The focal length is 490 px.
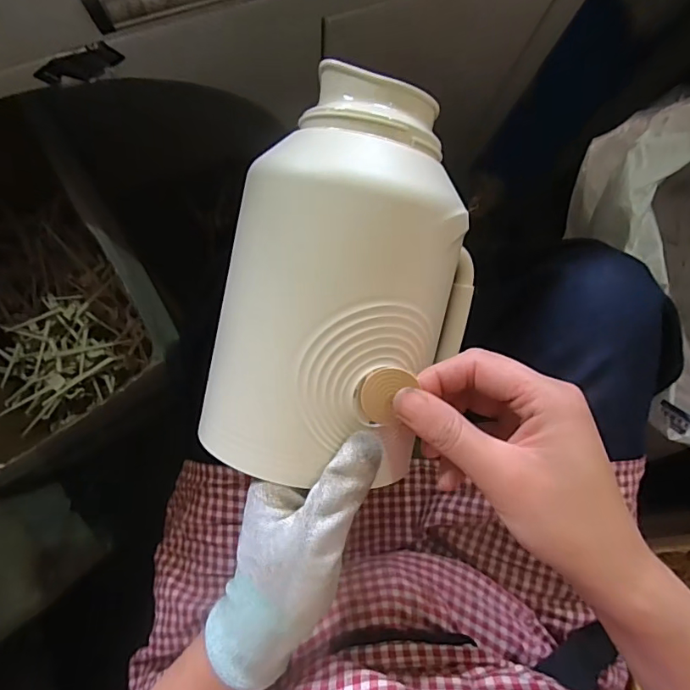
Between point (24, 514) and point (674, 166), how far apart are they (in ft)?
2.733

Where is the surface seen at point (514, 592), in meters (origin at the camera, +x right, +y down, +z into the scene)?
(0.137, 0.201, 0.398)

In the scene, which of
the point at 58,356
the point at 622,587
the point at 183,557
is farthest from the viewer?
the point at 58,356

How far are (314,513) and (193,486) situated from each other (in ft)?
0.665

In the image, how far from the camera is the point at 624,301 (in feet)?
1.218

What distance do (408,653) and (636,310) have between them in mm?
291

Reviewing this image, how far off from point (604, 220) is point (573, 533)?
0.389m

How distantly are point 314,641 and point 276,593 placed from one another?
0.404ft

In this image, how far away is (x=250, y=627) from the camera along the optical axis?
251 mm

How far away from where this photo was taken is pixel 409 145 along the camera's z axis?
0.259 meters

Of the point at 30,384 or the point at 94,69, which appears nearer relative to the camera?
the point at 94,69

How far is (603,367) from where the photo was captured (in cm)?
36.6

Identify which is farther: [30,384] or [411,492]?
[30,384]

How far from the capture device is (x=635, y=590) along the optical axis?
0.221 metres

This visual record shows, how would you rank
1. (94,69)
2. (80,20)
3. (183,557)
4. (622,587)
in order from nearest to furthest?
(622,587) → (80,20) → (94,69) → (183,557)

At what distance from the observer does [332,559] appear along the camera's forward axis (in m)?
0.244

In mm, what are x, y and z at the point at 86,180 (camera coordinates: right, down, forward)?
(-337, -214, 640)

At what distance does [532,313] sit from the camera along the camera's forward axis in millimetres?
412

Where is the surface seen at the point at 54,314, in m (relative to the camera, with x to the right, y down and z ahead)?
(-0.376, -0.040, 0.638)

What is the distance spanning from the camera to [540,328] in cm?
40.0

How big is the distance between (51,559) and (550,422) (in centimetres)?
69.9

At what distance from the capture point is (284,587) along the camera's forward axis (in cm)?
24.2

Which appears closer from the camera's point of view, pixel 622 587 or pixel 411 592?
pixel 622 587
